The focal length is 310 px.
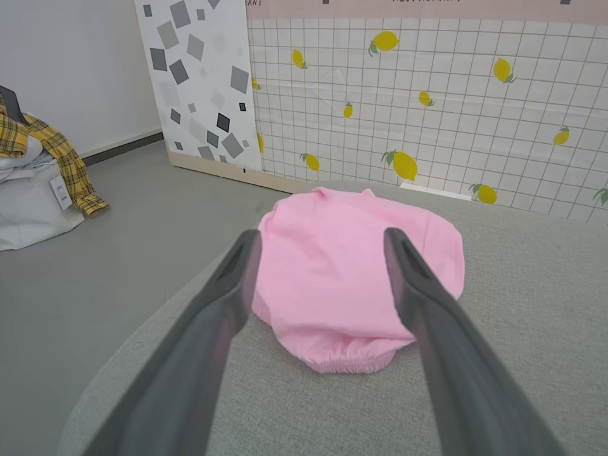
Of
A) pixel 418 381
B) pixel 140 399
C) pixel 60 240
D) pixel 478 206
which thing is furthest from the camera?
pixel 60 240

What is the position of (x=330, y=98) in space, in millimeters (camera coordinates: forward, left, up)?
(986, -85, 422)

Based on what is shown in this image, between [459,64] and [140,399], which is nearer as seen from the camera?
[140,399]

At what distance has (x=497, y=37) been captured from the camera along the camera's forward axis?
71.3 cm

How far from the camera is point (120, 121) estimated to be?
5.577 feet

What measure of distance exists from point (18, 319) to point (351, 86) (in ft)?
3.698

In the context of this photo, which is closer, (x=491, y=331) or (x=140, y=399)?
(x=140, y=399)

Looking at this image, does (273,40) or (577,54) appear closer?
(577,54)

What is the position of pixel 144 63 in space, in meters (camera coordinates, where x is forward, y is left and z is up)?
(1.696, 0.897, 0.924)

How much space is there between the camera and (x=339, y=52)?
2.950ft

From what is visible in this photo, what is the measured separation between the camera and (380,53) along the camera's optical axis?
0.851 metres

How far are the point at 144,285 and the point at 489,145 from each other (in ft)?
3.436

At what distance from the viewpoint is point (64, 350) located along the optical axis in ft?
2.368

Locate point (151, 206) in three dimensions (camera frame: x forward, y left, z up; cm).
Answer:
(125.0, 61.5, 8.8)

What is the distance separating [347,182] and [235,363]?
0.391 meters

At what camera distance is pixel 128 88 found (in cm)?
167.9

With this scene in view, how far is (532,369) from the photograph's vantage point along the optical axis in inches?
9.32

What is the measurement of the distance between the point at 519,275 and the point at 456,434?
0.334 m

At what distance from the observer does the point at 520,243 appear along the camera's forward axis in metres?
0.369

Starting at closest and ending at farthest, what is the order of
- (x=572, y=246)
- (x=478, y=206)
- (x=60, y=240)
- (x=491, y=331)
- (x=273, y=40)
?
1. (x=491, y=331)
2. (x=572, y=246)
3. (x=478, y=206)
4. (x=273, y=40)
5. (x=60, y=240)

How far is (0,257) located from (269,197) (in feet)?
3.062

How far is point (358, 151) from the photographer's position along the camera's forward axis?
1034mm

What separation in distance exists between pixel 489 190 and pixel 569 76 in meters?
0.339
